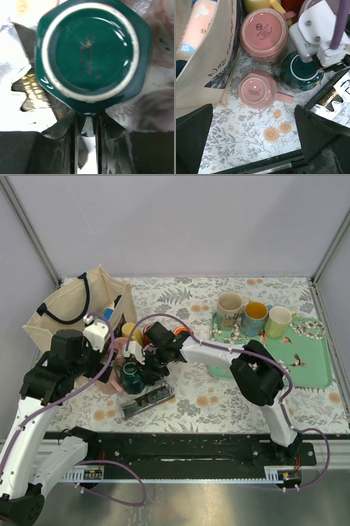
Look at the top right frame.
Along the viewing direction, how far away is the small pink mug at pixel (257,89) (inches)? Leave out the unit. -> 9.8
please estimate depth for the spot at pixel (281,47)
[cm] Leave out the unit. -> 24.0
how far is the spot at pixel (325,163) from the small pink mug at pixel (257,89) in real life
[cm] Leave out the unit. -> 17.6
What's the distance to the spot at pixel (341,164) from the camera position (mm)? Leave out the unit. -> 70
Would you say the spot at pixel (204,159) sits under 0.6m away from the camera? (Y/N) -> Y
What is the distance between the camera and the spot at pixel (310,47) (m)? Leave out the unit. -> 0.146
